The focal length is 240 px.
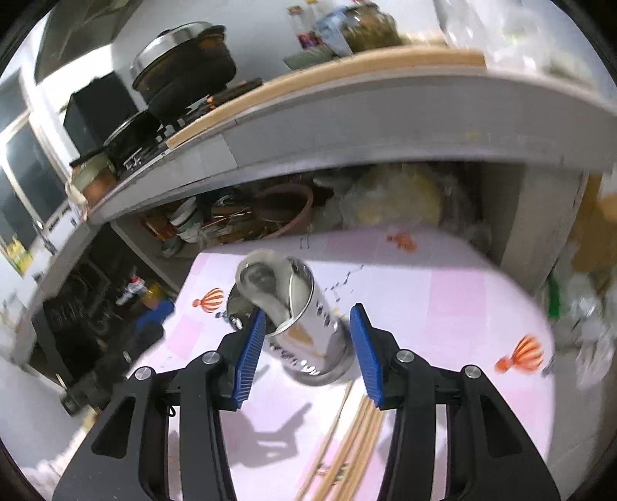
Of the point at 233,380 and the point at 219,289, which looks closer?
the point at 233,380

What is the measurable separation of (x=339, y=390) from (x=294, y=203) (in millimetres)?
534

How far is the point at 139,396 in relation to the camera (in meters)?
0.054

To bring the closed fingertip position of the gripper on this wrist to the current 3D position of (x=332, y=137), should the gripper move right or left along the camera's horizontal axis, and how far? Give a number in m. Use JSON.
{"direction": "right", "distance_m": 0.027}

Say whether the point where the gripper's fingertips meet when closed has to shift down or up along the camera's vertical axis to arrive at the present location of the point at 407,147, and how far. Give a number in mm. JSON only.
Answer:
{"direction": "up", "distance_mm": 144}

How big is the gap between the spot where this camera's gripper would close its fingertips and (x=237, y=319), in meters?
0.123

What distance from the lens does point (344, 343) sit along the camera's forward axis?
306 mm

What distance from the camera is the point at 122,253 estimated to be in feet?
4.106

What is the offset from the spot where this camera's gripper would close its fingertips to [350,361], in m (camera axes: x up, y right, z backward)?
(-0.116, 0.062, -0.180)

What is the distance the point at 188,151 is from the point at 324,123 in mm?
217

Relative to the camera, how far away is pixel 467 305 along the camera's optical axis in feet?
0.956

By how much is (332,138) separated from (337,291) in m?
0.255

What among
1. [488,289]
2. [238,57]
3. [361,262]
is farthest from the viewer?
[238,57]

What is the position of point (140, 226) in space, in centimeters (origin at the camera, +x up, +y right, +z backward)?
(13.6, -80.8, -94.9)

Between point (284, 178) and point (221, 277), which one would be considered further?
point (284, 178)

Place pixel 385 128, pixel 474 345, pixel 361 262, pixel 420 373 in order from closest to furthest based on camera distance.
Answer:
1. pixel 420 373
2. pixel 385 128
3. pixel 474 345
4. pixel 361 262

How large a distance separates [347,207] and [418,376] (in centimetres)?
52.5

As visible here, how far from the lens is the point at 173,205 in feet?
3.543

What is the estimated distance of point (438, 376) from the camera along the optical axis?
6.8cm

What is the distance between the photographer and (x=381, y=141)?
0.684 feet

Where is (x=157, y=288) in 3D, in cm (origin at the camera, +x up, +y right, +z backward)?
(-19.0, -83.0, -113.8)

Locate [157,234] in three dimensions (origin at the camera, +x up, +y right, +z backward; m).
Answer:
(0.099, -0.737, -1.018)

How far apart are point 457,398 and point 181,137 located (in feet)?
1.352

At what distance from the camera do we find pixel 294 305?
20.7 cm

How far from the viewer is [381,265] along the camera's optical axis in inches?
15.70

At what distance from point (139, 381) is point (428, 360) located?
1.058ft
